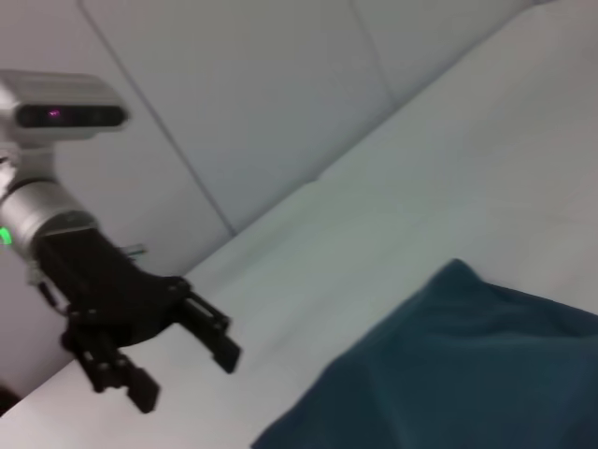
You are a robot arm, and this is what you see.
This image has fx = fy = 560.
Operator: Of pixel [577, 180] and the point @ [468, 373], which is a longer way from the camera?
Robot: Pixel [577, 180].
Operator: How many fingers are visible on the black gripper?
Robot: Two fingers are visible on the gripper.
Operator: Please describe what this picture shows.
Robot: The picture shows a tilted view of a robotic arm with a black two-fingered gripper above a pale surface, on which a dark teal cloth lies in the foreground, with a pale panelled wall behind.
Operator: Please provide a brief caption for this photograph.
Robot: Robot gripper near dark teal cloth
